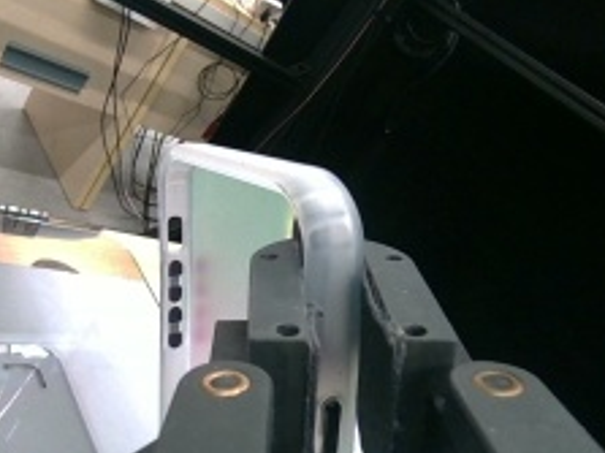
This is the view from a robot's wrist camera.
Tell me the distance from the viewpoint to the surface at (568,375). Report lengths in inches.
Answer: 46.0 inches.
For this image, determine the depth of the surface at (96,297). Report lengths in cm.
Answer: 46.3 centimetres.
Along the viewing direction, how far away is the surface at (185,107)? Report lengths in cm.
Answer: 174.3 centimetres.
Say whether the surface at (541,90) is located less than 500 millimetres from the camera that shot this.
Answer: No.
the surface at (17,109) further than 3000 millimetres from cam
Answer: No.
